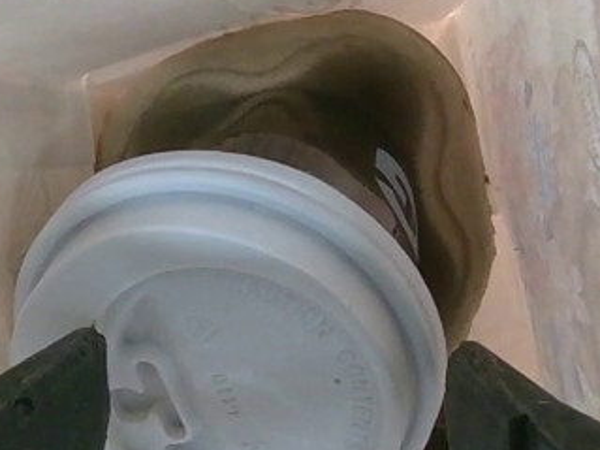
**Question:** Which one is less deep in the scene, the surface at [241, 66] or the surface at [309, 371]?
**Answer:** surface at [309, 371]

**Question:** Find the depth of the surface at [316, 262]. Measure in cm. Digits only.
**Answer:** 14.1

**Question:** Give me the range from the camera to the surface at [175, 225]. Measure in cm. Digits only.
**Answer:** 14.1

